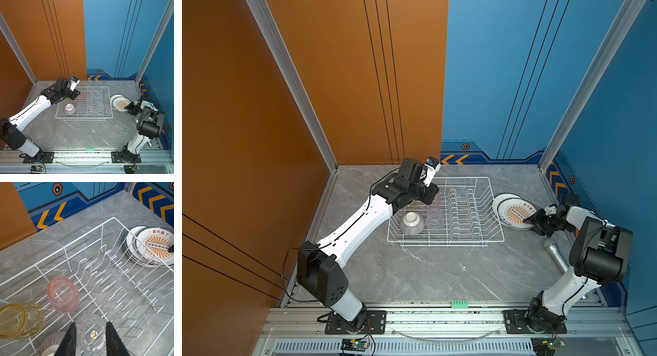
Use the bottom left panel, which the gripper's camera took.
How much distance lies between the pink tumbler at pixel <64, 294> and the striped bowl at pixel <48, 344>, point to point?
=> 11.4 cm
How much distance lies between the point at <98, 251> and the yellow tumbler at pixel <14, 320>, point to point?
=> 32.9 cm
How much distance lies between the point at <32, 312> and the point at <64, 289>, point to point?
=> 8.7 cm
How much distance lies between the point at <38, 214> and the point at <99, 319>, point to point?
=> 42.8 cm
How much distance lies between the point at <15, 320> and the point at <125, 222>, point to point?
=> 53.8 cm
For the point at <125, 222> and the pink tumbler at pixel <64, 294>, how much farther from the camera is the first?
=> 26.0 cm
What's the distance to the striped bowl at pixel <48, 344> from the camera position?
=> 24.8 cm
